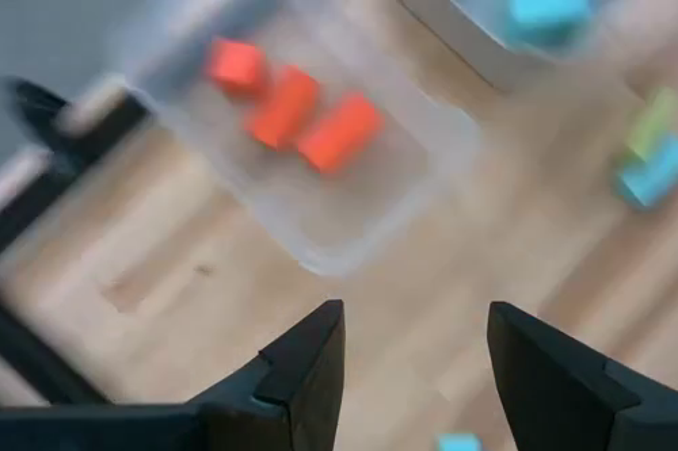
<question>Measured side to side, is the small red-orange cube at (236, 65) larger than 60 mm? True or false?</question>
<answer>False</answer>
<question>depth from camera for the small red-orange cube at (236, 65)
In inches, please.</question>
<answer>~12.2 in</answer>
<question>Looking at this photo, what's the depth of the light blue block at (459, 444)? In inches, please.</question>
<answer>~13.1 in</answer>
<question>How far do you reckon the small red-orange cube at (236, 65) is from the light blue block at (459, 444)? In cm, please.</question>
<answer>~32.3 cm</answer>
